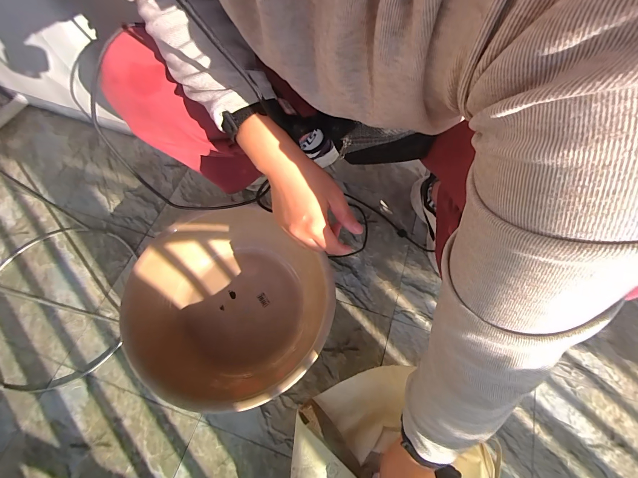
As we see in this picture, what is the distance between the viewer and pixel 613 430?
1.822 ft

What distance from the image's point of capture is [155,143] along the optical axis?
0.454m

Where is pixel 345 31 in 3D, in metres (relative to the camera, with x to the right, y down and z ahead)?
(0.016, -0.127, 0.181)

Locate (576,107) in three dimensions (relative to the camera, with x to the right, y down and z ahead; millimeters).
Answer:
(91, -47, 106)

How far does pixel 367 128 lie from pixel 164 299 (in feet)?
1.642

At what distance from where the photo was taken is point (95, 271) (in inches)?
25.60

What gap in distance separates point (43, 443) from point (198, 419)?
0.264m

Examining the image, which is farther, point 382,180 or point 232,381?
point 382,180

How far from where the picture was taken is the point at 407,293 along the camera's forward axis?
2.179 ft

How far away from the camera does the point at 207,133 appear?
41.4cm

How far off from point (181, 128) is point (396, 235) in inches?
20.34

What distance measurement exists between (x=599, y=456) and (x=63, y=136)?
1.405 metres

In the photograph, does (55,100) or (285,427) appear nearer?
(285,427)

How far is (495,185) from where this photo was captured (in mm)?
156

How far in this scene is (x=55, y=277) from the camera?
654 mm

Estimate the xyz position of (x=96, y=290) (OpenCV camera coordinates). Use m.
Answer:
(-0.476, 0.110, 0.638)

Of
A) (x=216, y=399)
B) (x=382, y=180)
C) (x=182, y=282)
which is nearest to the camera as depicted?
(x=216, y=399)

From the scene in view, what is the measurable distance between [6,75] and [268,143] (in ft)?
2.778

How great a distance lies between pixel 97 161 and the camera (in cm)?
78.4

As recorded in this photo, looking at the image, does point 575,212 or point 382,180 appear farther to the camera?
point 382,180

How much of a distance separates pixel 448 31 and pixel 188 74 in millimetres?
265

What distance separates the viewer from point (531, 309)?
0.601ft

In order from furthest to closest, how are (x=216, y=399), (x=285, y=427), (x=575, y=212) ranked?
1. (x=285, y=427)
2. (x=216, y=399)
3. (x=575, y=212)
